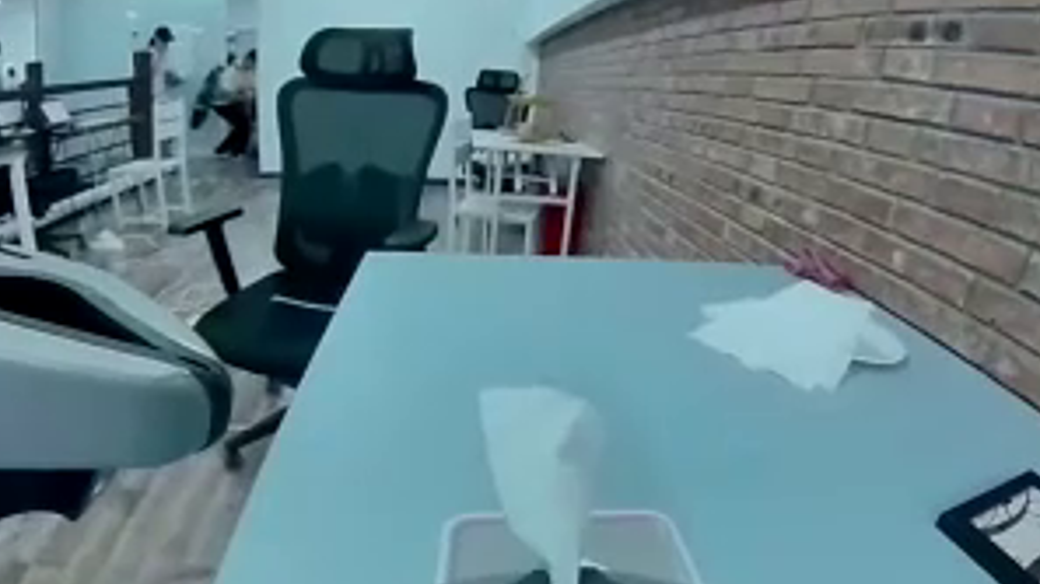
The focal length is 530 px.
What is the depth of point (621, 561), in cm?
24.2
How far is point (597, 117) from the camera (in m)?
2.54
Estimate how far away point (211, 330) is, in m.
1.10
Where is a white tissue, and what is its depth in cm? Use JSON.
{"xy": [796, 333], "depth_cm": 60.8}
